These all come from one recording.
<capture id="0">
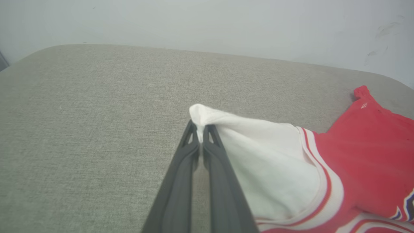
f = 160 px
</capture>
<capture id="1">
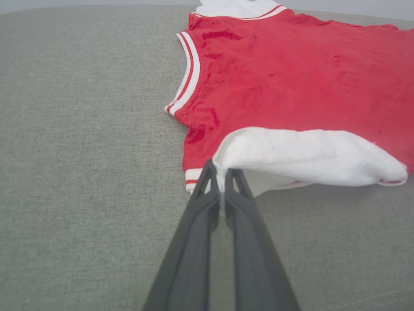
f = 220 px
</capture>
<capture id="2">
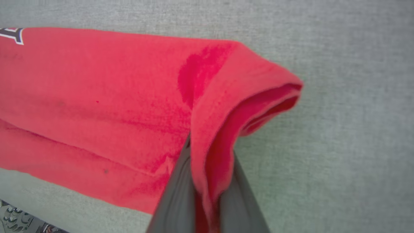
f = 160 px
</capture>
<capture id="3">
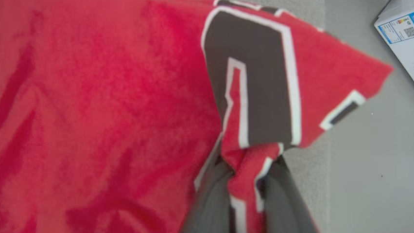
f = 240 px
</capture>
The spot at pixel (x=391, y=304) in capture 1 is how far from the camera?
144 millimeters
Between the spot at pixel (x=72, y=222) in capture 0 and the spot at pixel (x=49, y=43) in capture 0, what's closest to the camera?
the spot at pixel (x=72, y=222) in capture 0
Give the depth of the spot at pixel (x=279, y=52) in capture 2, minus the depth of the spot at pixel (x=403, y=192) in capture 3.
-575 millimeters
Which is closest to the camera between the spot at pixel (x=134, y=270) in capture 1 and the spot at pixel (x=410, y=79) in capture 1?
the spot at pixel (x=134, y=270) in capture 1
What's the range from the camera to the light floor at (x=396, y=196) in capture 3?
670 millimeters
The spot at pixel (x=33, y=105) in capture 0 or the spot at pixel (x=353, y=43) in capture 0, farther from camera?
the spot at pixel (x=353, y=43) in capture 0
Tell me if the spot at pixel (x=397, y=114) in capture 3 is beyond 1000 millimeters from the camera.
no
